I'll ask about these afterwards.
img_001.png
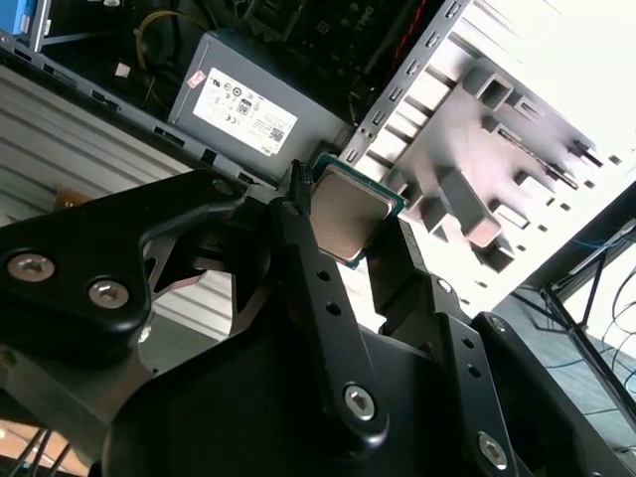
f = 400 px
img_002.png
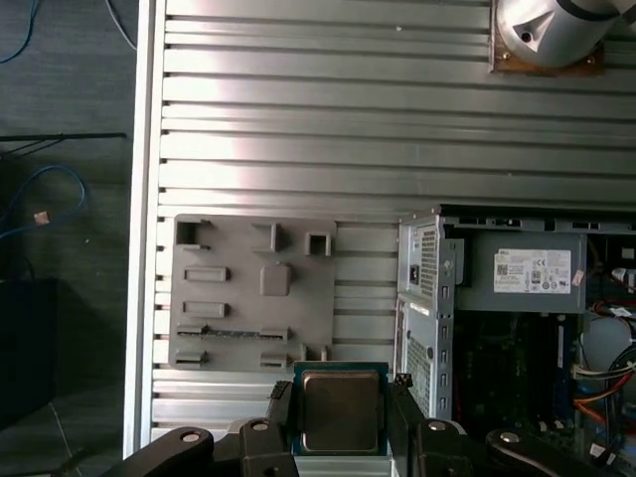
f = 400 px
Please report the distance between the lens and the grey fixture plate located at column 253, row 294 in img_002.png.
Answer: 52.9 centimeters.
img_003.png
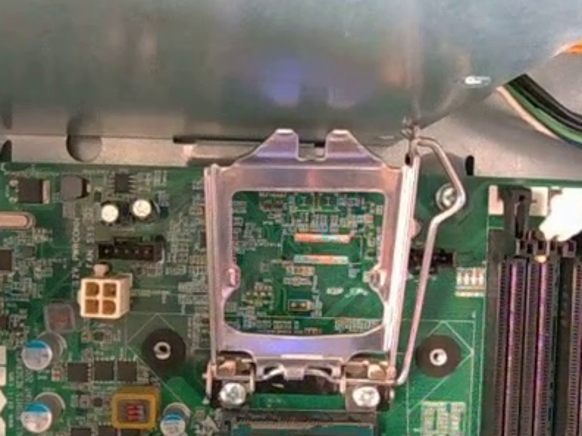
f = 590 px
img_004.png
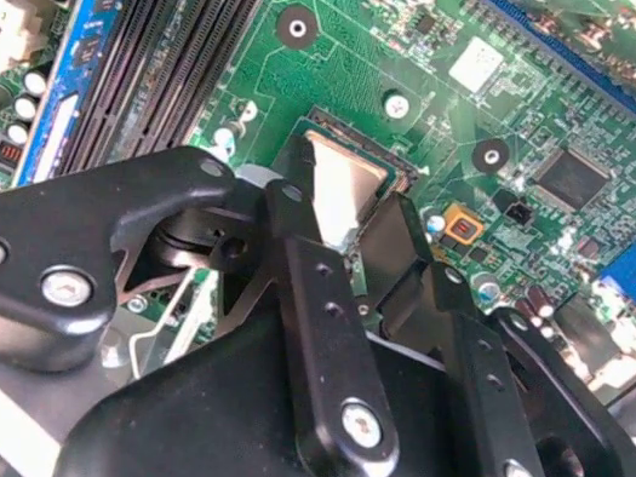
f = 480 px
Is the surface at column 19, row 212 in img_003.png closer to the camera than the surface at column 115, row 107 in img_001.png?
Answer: Yes.
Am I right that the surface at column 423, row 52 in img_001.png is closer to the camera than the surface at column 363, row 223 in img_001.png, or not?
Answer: No.
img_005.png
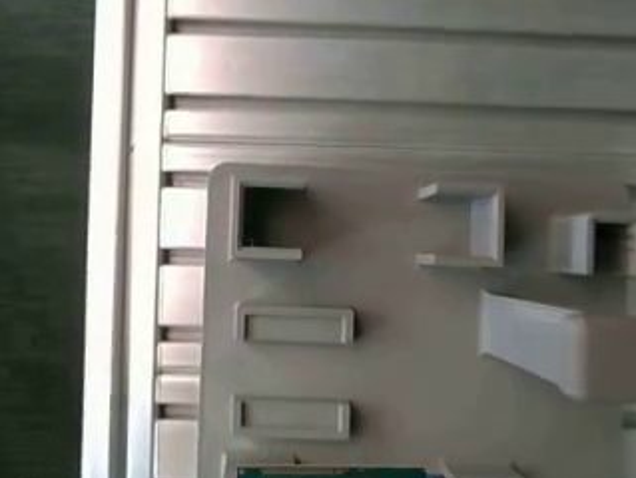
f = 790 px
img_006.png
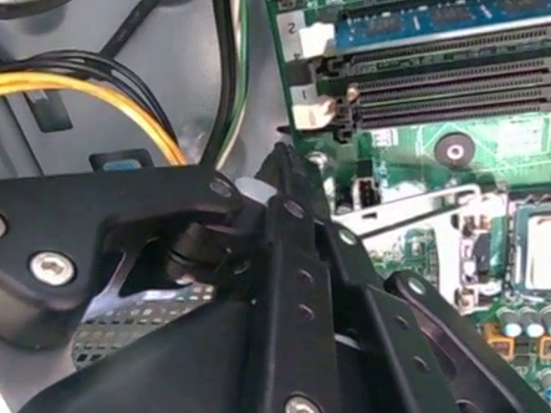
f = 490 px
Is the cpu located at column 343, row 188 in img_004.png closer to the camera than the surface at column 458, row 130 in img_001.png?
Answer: Yes.
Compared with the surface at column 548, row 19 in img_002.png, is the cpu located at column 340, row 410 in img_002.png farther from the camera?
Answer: No.
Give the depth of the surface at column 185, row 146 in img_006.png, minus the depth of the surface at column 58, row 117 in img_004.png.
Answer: 5.5 centimeters.
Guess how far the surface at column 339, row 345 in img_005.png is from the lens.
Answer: 40.4 centimeters.
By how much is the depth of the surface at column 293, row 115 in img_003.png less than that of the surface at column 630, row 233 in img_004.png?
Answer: 5.0 centimeters.
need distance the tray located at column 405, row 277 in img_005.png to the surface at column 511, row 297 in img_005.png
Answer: 5.6 centimeters.
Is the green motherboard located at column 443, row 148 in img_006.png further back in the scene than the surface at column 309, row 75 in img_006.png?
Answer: Yes.
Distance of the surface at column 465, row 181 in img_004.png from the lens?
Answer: 16.4 centimeters.
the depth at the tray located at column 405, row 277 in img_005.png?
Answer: 40.7 centimeters.
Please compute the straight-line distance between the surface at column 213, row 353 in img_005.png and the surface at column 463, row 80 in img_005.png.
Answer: 19.3 centimeters.
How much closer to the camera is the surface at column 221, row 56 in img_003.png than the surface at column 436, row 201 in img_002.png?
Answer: 46.5 centimeters.
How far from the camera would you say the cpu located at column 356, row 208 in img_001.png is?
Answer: 14.8 centimeters.
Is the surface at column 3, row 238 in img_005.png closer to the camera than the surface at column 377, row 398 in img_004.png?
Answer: No.
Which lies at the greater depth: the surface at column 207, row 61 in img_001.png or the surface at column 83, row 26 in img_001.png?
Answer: The surface at column 83, row 26 in img_001.png.
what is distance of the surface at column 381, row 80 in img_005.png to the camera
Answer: 41.6 centimeters.
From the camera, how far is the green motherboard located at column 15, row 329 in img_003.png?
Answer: 15.3 centimeters.
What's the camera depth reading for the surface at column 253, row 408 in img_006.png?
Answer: 6.4 centimeters.
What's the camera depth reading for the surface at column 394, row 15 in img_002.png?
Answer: 54.8 centimeters.
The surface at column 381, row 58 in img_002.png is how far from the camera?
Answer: 54.7 centimeters.
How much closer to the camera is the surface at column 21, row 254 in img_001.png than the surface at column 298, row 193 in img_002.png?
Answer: 47.7 centimeters.
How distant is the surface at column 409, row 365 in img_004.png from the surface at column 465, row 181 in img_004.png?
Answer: 9.0 centimeters.
